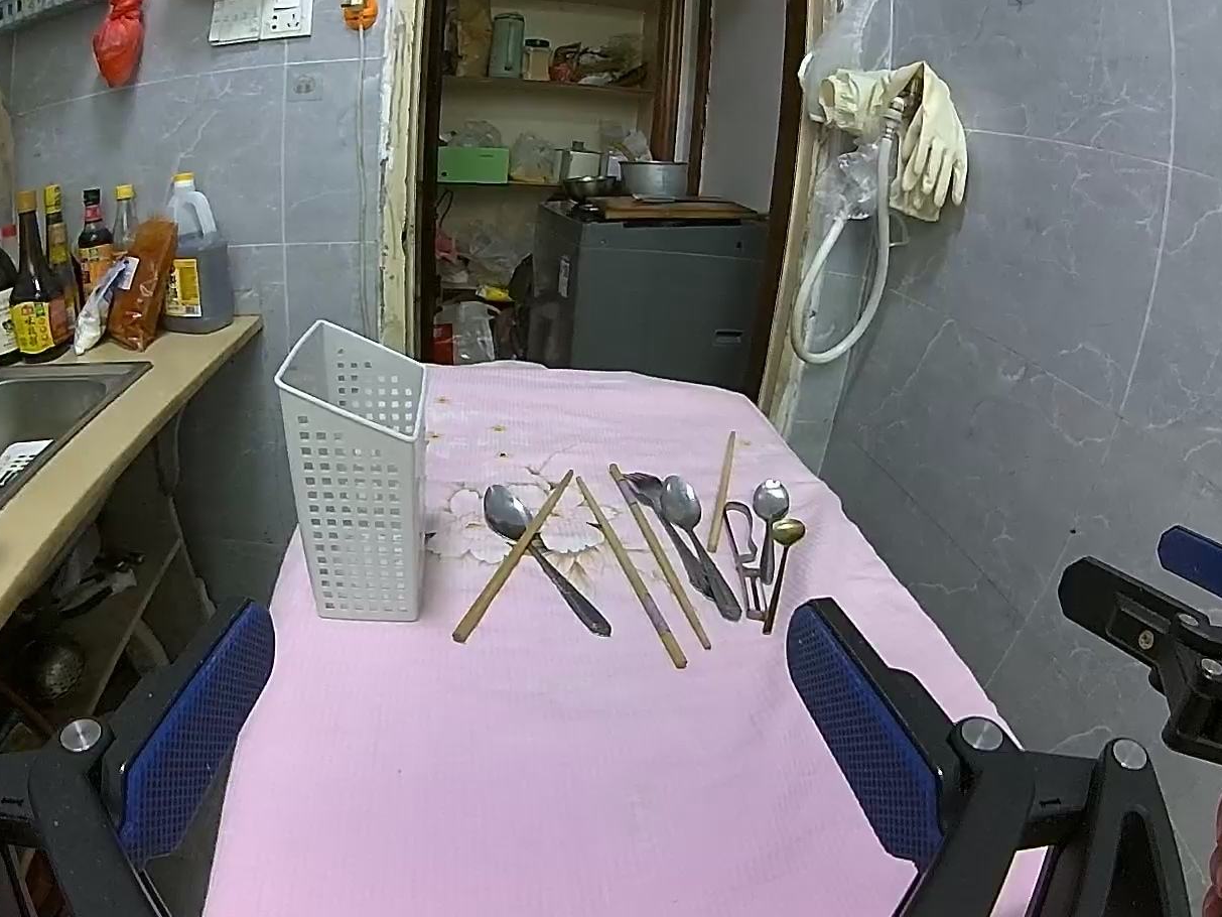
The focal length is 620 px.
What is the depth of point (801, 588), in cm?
43.3
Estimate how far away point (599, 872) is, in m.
0.236
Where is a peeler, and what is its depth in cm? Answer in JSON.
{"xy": [741, 545], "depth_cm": 48.4}
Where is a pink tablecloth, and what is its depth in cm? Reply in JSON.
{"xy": [542, 782], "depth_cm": 28.5}
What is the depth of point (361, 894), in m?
0.214
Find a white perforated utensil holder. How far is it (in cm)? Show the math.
Position in the image: (359, 492)
Edge pixels: (291, 469), (425, 472)
Size in the image = sqrt((425 - 291)**2 + (472 - 469)**2) = 134 px
Real size ~ 7.7 cm
Distance from the camera = focal length * real size / size in the image = 620 * 7.7 / 134 = 35.6 cm
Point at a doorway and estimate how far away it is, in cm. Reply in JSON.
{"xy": [600, 127], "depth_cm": 207.7}
